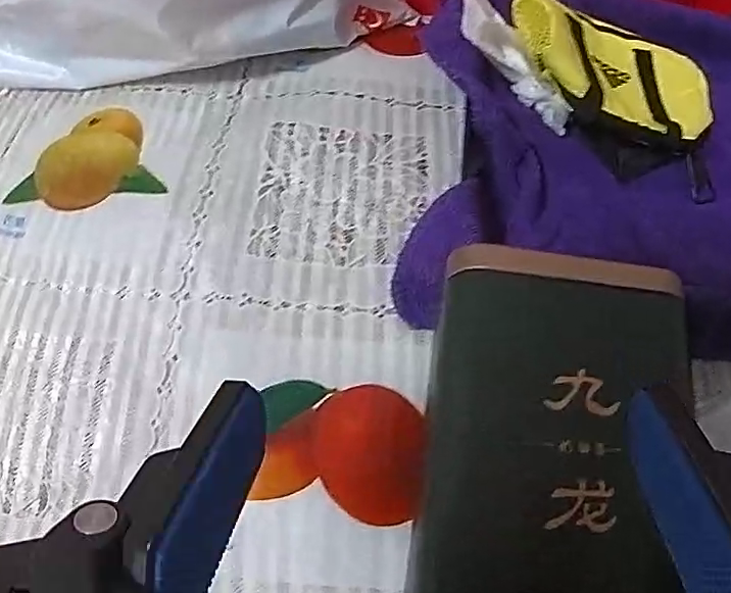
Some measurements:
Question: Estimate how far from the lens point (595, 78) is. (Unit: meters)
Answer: 0.253m.

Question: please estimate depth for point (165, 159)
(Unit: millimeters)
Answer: 287mm.

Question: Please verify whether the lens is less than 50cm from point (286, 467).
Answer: Yes.

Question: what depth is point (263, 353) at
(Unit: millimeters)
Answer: 240mm.

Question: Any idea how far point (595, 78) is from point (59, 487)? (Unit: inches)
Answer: 11.0in.

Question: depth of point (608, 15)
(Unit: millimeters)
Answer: 315mm.

